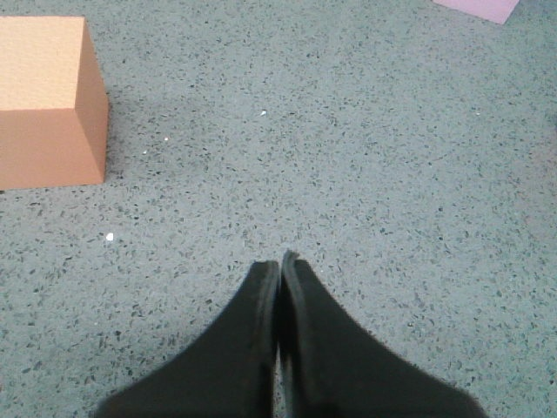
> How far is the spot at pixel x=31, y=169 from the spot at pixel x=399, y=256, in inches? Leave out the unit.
7.7
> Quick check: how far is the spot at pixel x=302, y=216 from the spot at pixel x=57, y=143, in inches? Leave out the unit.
5.0
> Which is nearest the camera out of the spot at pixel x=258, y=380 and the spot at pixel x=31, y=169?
spot at pixel x=258, y=380
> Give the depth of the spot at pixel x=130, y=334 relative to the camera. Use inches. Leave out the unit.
7.7
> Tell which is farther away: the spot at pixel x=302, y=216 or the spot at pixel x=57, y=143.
spot at pixel x=302, y=216
